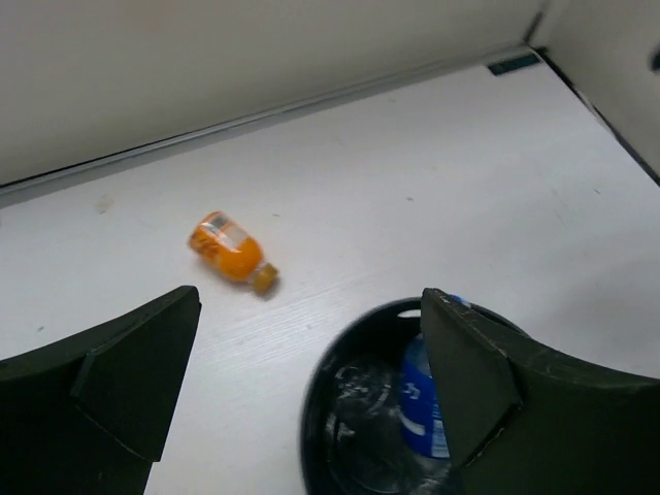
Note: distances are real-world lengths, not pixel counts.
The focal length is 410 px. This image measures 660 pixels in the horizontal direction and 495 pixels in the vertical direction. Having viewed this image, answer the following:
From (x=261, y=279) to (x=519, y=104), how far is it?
55.6 cm

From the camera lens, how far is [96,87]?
1.838 feet

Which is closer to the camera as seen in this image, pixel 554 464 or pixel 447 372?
pixel 554 464

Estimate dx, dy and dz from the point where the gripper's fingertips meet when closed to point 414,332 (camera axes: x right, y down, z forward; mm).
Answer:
(77, 46, 165)

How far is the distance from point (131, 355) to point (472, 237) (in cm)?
56.8

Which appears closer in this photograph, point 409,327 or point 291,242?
point 409,327

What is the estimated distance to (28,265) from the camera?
56.9 centimetres

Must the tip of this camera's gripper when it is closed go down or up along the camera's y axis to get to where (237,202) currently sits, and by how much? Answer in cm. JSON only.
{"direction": "up", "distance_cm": 9.1}

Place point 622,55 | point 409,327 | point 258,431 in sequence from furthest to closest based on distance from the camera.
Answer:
point 622,55 → point 258,431 → point 409,327

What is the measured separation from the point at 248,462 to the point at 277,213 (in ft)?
1.097

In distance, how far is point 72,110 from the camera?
22.72 inches

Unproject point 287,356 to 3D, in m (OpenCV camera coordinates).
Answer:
(-0.045, 0.135, 0.520)

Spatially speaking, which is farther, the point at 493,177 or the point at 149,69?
the point at 493,177

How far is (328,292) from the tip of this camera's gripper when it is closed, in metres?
0.411

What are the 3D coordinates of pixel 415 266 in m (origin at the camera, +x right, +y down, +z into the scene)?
(0.132, 0.022, 0.576)

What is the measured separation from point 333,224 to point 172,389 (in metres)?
0.489

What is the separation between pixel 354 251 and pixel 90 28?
17.36 inches

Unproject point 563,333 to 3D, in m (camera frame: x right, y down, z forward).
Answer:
(0.323, 0.110, 0.537)

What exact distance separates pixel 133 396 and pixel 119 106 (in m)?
0.615

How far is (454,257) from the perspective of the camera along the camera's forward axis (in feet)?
1.916

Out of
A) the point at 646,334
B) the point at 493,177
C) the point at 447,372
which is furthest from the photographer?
the point at 493,177

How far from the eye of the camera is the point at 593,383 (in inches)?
2.40

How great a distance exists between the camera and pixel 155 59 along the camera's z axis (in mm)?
558

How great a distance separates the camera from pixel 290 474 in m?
0.462

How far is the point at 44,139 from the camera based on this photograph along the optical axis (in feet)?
1.967

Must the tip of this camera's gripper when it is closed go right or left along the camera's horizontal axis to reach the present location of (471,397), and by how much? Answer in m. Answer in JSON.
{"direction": "right", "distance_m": 0.042}

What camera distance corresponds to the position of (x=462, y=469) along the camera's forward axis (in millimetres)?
105
